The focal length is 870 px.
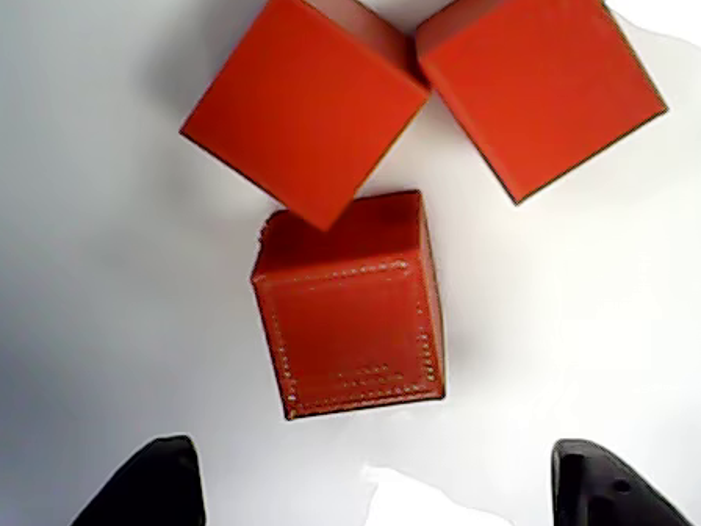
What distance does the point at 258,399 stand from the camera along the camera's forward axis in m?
0.141

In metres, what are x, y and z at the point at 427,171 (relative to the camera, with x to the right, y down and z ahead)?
(0.011, -0.013, 0.126)

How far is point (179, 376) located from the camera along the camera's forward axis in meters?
0.140

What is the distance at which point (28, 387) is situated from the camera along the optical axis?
0.471 feet

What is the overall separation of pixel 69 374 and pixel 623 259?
0.095m

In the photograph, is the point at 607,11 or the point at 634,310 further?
the point at 634,310

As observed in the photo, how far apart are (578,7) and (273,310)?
0.055m

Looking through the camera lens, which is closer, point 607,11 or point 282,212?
point 607,11

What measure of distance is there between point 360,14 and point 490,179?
33 millimetres

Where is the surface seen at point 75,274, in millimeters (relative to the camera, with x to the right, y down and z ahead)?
(-46, 2, 135)

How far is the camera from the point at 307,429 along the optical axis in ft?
0.468

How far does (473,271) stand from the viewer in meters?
0.131

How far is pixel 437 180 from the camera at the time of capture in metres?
0.126

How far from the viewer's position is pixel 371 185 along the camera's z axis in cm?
12.8

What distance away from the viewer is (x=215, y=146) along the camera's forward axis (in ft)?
0.337

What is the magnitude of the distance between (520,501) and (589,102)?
0.251ft

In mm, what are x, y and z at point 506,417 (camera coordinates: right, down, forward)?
(25, 25, 138)

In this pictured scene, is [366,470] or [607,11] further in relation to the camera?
[366,470]

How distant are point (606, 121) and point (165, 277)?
0.072 metres

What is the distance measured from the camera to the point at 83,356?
140 mm

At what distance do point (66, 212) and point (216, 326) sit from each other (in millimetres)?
31
